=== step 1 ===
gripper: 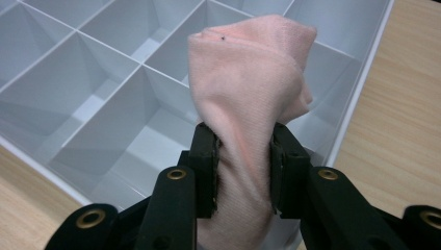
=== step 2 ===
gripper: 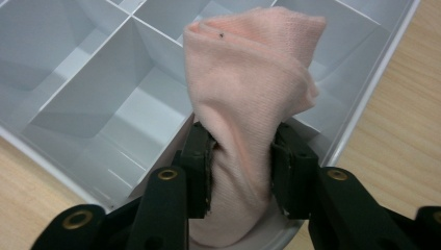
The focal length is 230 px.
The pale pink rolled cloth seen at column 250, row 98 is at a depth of 81 mm.
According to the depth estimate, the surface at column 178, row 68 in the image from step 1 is 191 mm from the camera.
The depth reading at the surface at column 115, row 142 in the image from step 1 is 165 mm.
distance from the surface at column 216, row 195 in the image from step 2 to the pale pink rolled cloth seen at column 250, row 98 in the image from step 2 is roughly 38 mm
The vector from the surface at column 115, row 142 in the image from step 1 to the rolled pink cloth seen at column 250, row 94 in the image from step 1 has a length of 123 mm.
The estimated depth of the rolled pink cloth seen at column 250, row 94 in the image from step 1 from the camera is 82 mm.
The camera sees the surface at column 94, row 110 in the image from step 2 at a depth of 146 mm.
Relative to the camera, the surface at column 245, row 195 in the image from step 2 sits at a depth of 84 mm.
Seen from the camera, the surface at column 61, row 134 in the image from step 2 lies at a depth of 133 mm.
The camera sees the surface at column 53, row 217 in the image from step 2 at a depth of 149 mm.
